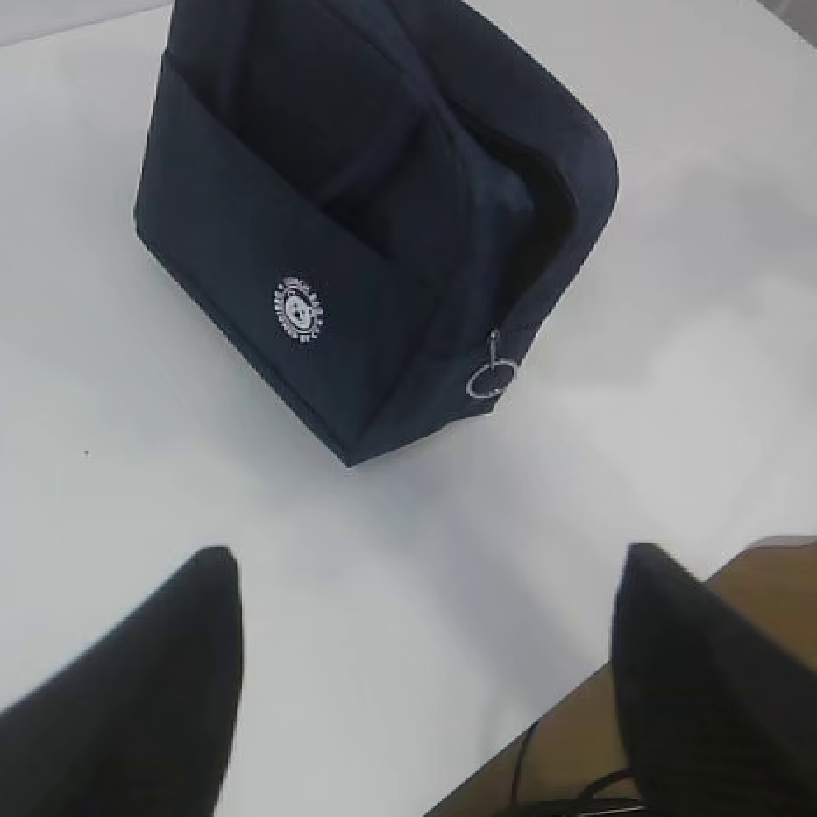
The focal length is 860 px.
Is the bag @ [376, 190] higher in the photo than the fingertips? Yes.
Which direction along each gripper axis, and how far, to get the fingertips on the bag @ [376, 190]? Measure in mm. 21 mm left, 15 mm up and 282 mm forward.
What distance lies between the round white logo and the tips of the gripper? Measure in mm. About 323 mm.
